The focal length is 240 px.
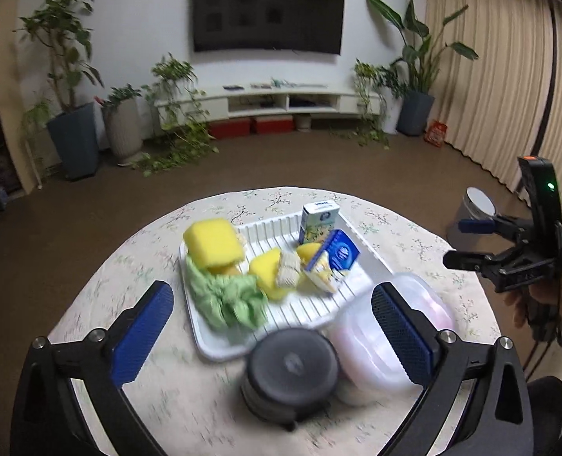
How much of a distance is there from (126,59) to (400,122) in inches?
106.32

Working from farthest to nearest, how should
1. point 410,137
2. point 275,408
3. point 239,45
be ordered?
1. point 410,137
2. point 239,45
3. point 275,408

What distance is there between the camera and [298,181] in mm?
1433

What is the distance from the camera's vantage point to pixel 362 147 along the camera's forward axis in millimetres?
1918

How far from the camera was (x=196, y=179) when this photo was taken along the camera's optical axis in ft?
4.579

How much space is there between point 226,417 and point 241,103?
211.7cm

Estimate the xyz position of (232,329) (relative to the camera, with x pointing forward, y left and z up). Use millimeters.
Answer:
(276, 59, -127)

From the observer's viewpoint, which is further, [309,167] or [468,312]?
[309,167]

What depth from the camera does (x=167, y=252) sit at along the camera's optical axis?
0.363 metres

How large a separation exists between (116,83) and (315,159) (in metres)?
1.663

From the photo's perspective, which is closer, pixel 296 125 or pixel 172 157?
pixel 172 157

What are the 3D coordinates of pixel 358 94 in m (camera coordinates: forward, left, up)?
(1.870, -0.717, 1.202)

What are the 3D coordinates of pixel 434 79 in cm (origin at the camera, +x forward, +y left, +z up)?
(205.5, -188.4, 174.2)

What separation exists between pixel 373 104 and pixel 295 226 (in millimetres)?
2128

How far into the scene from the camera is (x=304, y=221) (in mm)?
360

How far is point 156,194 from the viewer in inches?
50.01

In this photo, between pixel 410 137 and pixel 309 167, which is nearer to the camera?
pixel 309 167

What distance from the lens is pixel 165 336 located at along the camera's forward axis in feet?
0.848

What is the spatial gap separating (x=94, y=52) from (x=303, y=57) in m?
1.787

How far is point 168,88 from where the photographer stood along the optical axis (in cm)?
132.9

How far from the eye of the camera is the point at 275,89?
1669 mm

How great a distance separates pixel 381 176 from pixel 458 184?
0.812 m

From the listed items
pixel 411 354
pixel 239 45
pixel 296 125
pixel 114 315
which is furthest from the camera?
pixel 296 125
